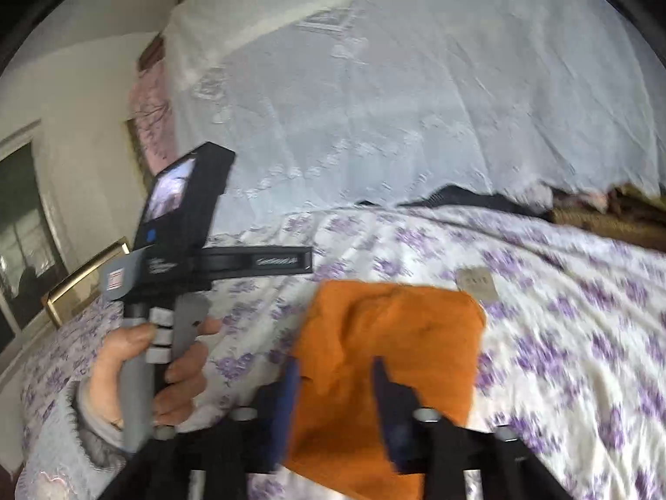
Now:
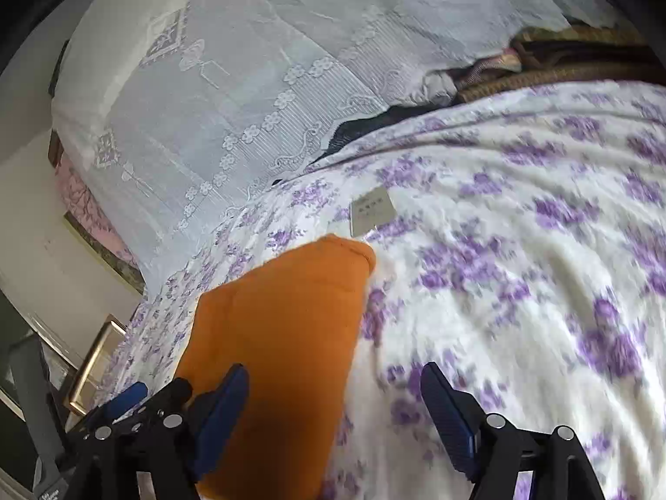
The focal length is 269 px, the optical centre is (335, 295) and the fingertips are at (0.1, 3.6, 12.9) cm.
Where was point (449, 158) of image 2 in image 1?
[543, 272]
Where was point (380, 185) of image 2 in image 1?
[484, 265]
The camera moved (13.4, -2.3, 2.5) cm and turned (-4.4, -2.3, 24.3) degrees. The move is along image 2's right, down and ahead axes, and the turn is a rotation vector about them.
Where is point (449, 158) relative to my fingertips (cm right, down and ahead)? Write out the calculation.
In image 1: (543, 272)
Lens distortion: too large to triangulate
Depth by eye ~ 24.9 cm
Right of the camera ~ 12.6 cm
Down from the camera ~ -15.0 cm
From the fingertips = (right, down, depth) - fingertips = (12.6, -15.0, 24.9) - (0.1, 3.6, 12.9) = (12.5, -18.6, 12.0) cm
Would the fingertips close on that exact spot? no
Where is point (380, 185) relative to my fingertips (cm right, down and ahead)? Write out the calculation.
In image 1: (484, 265)
Lens distortion: too large to triangulate
Depth by eye ~ 30.9 cm
Right of the camera ~ 5.5 cm
Down from the camera ~ -13.6 cm
From the fingertips = (right, down, depth) - fingertips = (5.5, -13.6, 30.9) - (0.1, 3.6, 12.9) = (5.4, -17.2, 18.0) cm
Would the fingertips close on that exact spot? no
